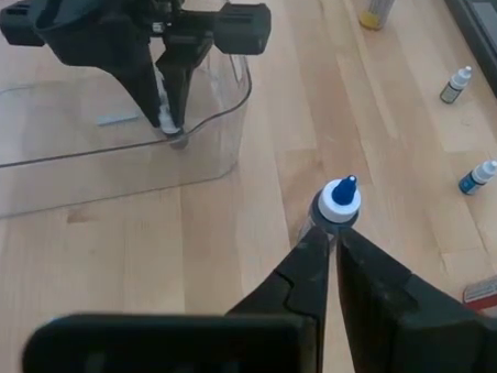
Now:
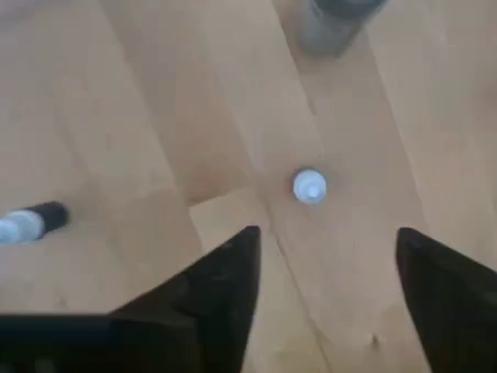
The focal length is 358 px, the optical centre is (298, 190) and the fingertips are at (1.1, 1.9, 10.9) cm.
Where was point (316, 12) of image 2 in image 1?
[312, 227]
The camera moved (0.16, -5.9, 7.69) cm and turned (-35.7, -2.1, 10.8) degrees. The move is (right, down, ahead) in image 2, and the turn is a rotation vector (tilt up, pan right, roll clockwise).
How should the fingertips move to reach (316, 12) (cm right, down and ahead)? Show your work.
Same point in image 1: (312, 227)
Lens distortion: small, but the point shifts too little to triangulate reliably
Depth: about 16.1 cm
Right of the camera = (x - centre x) * depth / focal length = (316 - 298) * 16.1 / 358 = 0.8 cm
Down from the camera = (y - centre y) * depth / focal length = (12 - 190) * 16.1 / 358 = -8.0 cm
Offset = (right, down, depth) - fingertips = (0.8, -8.0, 16.1) - (1.1, 1.9, 10.9) = (-0.3, -9.9, 5.2) cm
Between the fingers? no
